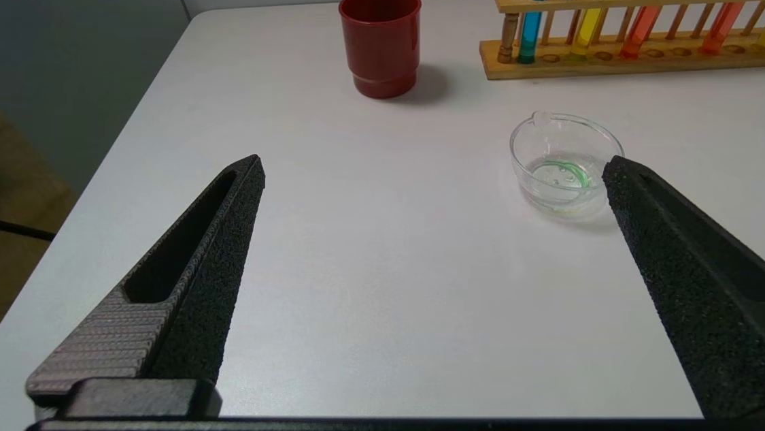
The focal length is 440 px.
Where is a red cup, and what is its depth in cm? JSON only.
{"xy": [379, 9], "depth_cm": 47.0}
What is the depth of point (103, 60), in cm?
71.9
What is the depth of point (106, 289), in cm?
32.4
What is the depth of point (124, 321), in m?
0.072
